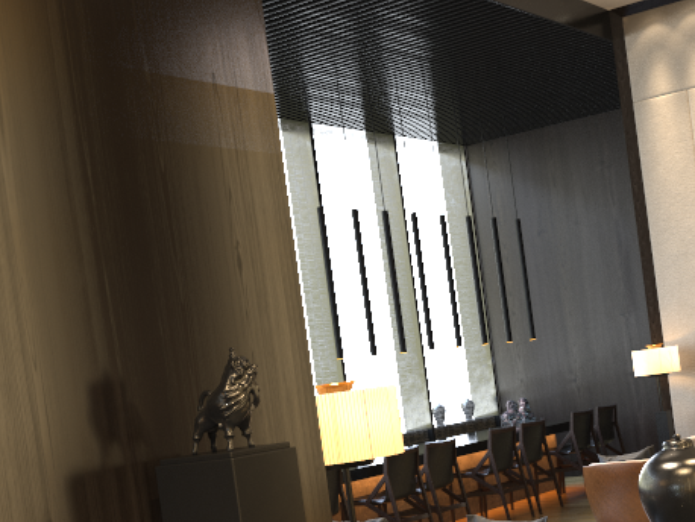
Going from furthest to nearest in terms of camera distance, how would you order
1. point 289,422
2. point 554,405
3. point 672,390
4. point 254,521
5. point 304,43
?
point 554,405 → point 672,390 → point 304,43 → point 289,422 → point 254,521

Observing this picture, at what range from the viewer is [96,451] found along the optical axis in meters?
3.07

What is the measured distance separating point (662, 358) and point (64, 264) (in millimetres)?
8371

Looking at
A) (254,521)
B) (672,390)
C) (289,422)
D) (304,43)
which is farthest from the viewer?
(672,390)

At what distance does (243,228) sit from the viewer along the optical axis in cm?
365

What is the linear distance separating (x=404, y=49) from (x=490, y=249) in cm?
508

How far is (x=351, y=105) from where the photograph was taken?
1281cm

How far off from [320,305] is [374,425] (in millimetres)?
9156

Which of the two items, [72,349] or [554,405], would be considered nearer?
[72,349]

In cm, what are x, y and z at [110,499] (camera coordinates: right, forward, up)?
(-55, 308, -55)

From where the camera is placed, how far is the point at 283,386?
3675 millimetres

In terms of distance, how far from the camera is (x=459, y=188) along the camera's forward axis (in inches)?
616

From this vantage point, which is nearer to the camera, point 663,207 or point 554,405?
point 663,207

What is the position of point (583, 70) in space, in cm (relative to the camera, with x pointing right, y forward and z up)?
(217, 1258, 174)

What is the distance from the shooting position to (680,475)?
4.47 m

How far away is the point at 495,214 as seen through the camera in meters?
15.6

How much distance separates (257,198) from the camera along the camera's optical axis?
3724mm

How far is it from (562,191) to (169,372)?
12151 mm

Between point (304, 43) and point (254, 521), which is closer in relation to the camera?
point (254, 521)

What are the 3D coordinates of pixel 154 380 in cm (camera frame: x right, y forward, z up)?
(-47, 327, -29)

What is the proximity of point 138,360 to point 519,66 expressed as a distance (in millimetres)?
9231

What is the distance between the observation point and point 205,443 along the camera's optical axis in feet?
11.1

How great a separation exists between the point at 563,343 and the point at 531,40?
4.82 metres
